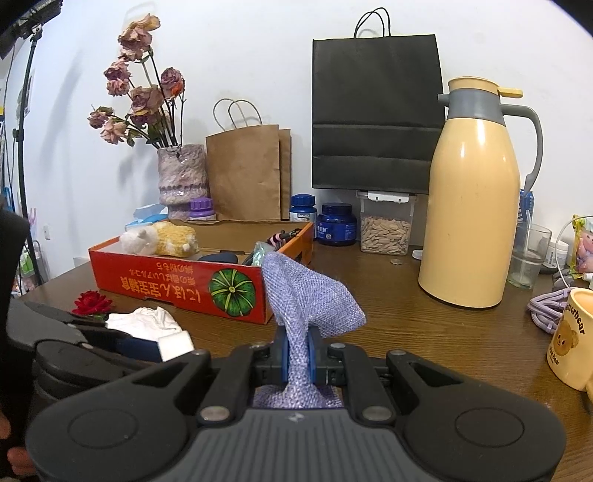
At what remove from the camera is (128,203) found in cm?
82.2

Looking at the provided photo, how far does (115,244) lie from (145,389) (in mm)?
458

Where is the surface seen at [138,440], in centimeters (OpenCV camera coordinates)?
(-3.2, 3.5, 4.0)

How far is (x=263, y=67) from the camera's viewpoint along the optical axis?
54.4 cm

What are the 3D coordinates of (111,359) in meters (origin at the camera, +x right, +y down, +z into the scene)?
(-0.099, 0.049, 0.116)

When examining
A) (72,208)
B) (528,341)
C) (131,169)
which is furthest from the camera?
(72,208)

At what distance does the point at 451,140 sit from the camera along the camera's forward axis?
0.286 meters

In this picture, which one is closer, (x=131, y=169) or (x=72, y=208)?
(x=131, y=169)

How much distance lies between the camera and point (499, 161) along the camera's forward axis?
0.250 metres

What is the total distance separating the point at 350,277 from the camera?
42.2cm

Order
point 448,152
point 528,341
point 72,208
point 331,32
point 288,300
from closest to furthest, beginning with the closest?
point 288,300 < point 528,341 < point 448,152 < point 331,32 < point 72,208

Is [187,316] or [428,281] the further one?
[428,281]

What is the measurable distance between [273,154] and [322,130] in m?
0.135

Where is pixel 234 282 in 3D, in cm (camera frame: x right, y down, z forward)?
(-6.7, 1.6, 28.7)

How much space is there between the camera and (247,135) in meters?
0.553

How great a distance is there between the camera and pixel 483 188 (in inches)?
10.47

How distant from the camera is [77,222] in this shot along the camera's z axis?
3.167 ft

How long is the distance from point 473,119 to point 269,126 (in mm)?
417

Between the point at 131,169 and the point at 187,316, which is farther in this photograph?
the point at 131,169

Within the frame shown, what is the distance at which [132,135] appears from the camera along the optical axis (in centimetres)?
54.5

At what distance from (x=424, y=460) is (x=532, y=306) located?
0.388m

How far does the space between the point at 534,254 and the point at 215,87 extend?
81.0 cm

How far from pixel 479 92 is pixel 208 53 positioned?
0.679 meters
